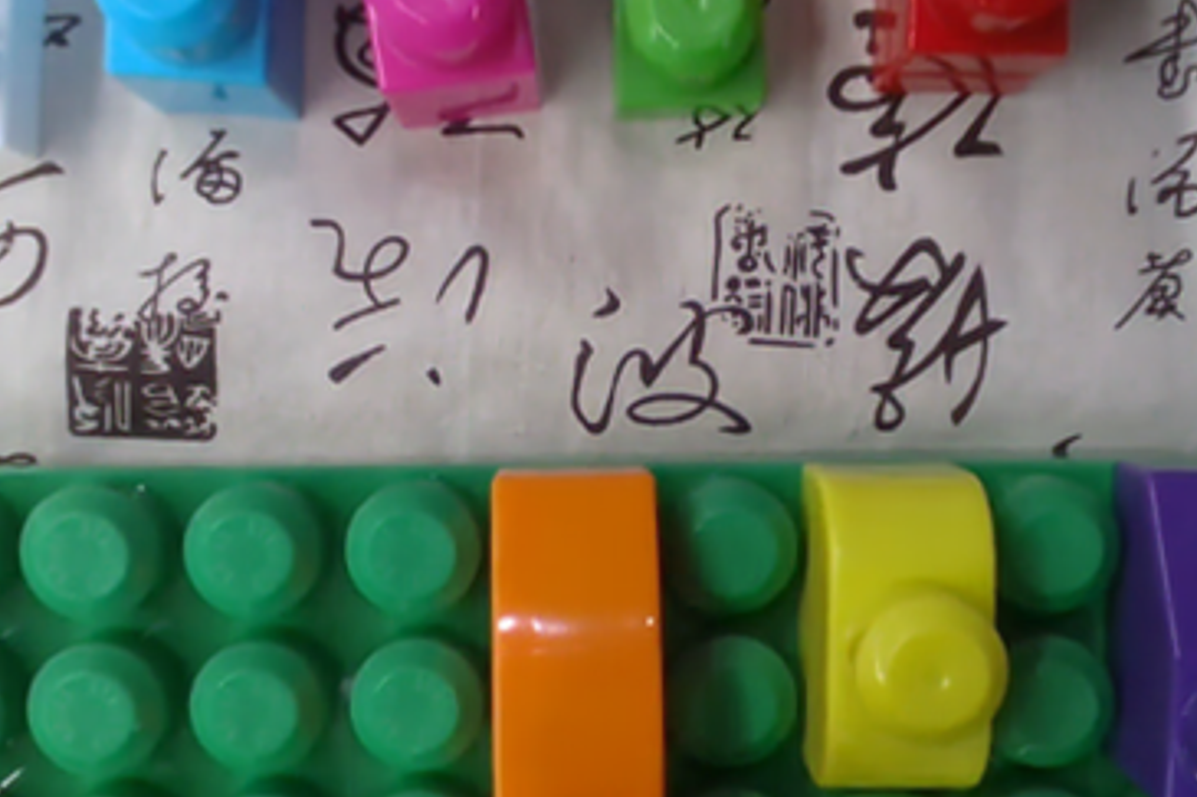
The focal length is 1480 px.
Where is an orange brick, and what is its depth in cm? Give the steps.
Pixel: (575, 532)
Endpoints: (493, 724), (660, 721)
Span in the image = √((660 − 493)² + (724 − 721)²) = 167 px
Actual span ≈ 3.1 cm
Distance from the camera = focal length × actual span ÷ span in the image = 1480 × 3.1 ÷ 167 = 27.5 cm
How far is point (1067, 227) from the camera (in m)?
0.33
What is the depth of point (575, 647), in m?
0.28
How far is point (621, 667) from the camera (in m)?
0.28
